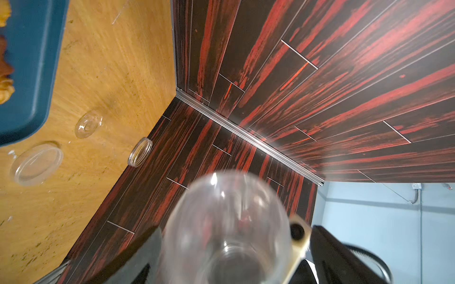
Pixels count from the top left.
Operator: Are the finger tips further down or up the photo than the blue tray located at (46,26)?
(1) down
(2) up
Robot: (1)
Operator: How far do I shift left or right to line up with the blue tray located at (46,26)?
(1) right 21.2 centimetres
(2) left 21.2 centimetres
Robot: (2)
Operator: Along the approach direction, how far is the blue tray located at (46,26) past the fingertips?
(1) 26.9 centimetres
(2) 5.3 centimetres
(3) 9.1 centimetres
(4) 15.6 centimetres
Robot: (4)
